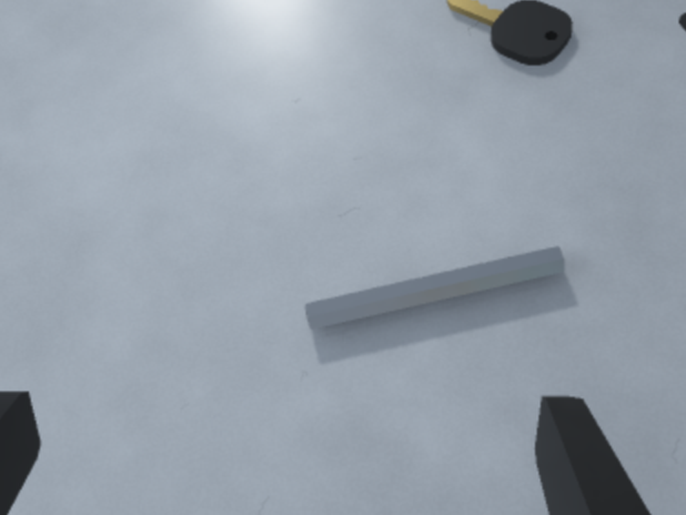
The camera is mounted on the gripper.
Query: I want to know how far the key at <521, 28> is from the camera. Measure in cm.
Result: About 23.8 cm.
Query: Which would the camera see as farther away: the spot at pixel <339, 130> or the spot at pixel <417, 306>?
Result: The spot at pixel <339, 130>.
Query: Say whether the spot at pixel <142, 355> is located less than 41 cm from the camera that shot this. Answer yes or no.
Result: Yes.
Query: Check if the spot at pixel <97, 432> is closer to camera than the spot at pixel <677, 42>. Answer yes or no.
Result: Yes.
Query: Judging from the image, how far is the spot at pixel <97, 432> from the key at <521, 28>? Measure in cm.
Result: About 17.4 cm.
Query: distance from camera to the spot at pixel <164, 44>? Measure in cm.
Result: About 26.2 cm.
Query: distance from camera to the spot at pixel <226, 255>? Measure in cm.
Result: About 21.5 cm.
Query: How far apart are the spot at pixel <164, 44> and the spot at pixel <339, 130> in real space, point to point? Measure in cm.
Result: About 7.5 cm.
